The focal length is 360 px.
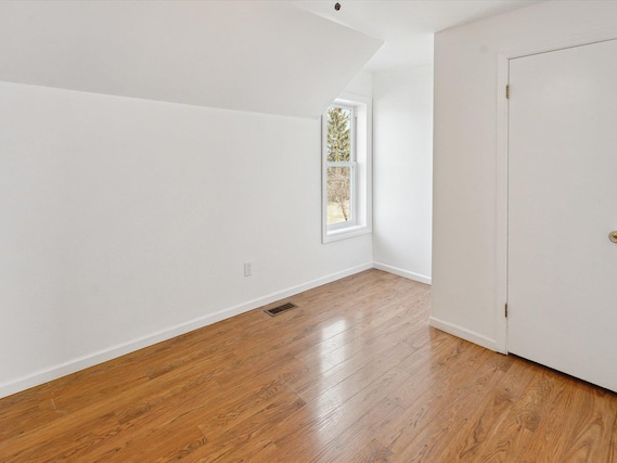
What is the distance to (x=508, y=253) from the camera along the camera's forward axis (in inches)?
97.6

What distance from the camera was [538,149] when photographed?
2268mm

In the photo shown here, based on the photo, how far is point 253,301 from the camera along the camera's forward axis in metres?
3.40

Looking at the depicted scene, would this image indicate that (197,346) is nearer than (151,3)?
No

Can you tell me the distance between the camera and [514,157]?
2.39 m

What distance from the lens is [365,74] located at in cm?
423

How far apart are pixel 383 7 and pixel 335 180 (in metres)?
2.15

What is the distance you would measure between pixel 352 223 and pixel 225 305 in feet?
6.75

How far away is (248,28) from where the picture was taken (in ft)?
7.92

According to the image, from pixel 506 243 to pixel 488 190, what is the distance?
15.3 inches

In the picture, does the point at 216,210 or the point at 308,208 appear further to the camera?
the point at 308,208

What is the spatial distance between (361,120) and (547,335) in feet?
9.94

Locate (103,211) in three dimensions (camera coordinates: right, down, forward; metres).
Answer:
(-1.38, -0.13, 2.45)

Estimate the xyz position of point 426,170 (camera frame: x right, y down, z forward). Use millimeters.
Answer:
(1294, -664, 3943)

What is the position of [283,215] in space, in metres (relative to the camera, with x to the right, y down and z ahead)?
(-0.25, -0.16, 3.58)

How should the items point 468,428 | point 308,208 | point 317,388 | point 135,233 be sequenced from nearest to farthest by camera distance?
1. point 468,428
2. point 317,388
3. point 135,233
4. point 308,208

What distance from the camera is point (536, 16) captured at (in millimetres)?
2222

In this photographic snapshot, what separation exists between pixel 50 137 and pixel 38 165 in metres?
0.19

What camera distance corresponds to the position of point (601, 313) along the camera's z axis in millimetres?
2098

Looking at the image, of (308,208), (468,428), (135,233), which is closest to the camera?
(468,428)

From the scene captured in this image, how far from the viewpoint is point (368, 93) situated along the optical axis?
4.30 metres

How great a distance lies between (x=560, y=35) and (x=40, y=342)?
12.0 ft
